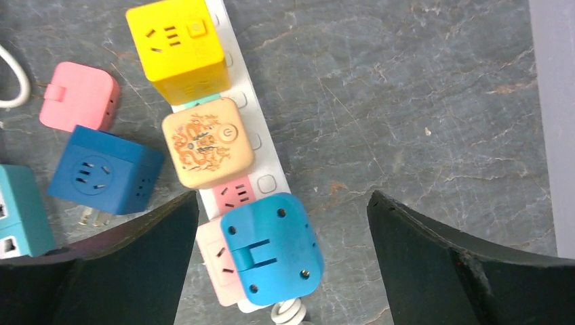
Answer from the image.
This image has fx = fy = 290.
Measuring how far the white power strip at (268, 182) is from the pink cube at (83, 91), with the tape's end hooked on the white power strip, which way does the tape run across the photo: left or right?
Left
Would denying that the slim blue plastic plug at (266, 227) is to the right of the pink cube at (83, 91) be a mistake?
Yes
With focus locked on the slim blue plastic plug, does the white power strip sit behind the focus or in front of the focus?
Behind the focus
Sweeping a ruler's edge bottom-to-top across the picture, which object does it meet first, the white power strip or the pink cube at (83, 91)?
The white power strip
